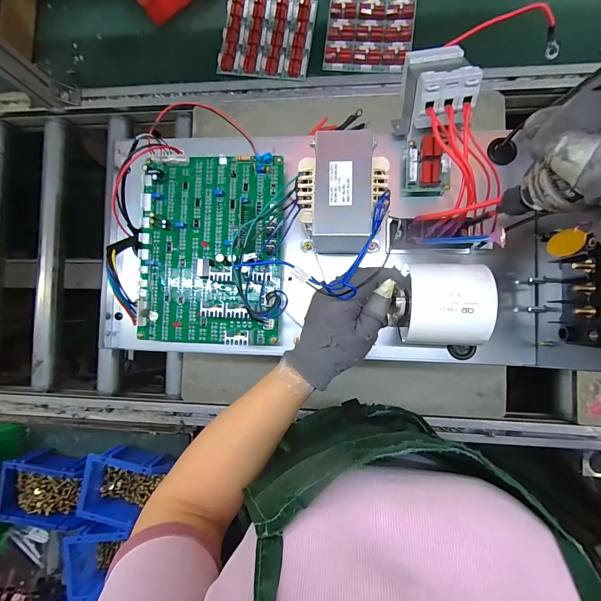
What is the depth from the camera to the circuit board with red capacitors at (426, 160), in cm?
35.0
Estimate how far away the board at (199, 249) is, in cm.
36.0
